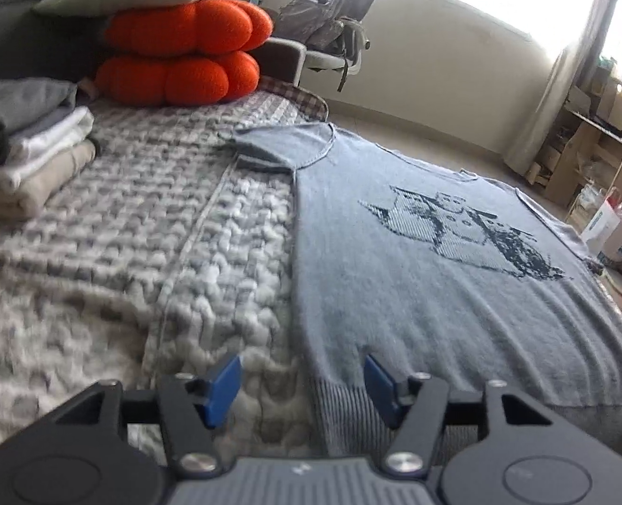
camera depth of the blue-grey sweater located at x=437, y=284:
30 centimeters
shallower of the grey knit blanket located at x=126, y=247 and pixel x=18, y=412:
pixel x=18, y=412
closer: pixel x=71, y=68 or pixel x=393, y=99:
pixel x=71, y=68
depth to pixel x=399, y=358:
23 centimeters
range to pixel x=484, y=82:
217 centimeters
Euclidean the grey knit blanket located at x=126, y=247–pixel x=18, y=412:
17 centimeters
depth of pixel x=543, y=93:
201 centimeters
